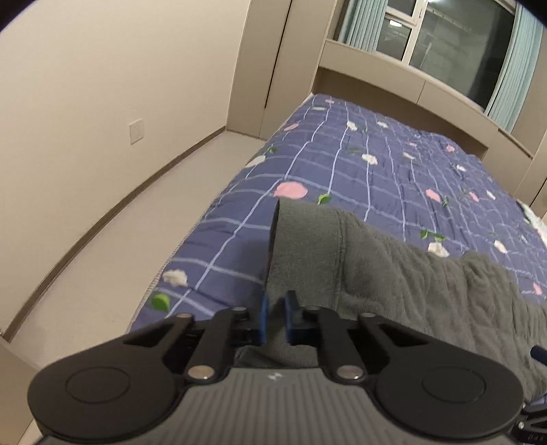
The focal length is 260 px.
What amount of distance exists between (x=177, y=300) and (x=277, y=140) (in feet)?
1.438

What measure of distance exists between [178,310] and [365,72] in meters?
1.695

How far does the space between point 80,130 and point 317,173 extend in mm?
788

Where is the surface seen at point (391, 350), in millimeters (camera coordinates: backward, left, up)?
(-66, -35, -34)

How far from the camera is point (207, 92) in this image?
51.18 inches

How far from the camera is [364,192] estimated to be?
15.72 inches

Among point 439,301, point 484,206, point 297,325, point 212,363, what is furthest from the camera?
point 484,206

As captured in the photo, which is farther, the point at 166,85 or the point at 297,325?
the point at 166,85

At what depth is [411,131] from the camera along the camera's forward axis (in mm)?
982

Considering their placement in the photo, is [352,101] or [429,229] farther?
[352,101]

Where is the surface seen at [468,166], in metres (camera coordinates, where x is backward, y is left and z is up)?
(-0.822, -0.822, 0.303)

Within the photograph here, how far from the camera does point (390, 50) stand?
62.20 inches

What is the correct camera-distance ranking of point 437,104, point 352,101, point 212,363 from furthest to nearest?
point 352,101 > point 437,104 > point 212,363

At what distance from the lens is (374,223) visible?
0.338 metres

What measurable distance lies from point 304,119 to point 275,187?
1.465 feet

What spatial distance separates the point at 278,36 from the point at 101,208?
4.769 feet

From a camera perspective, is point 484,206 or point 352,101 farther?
point 352,101

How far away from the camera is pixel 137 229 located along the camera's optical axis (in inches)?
37.72

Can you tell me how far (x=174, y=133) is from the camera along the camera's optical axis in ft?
3.901

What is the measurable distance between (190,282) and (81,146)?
2.624 ft

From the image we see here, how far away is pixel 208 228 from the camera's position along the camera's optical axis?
0.285 m

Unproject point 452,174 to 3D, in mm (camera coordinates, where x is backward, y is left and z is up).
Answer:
(-693, -603, 215)

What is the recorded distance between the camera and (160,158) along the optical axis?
1151mm
